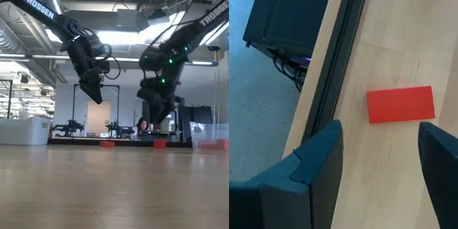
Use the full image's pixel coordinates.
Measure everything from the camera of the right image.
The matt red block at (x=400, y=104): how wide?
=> Around 3.1 centimeters
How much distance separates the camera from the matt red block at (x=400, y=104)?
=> Around 23.7 centimeters
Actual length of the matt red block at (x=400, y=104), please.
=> Around 6.1 centimeters
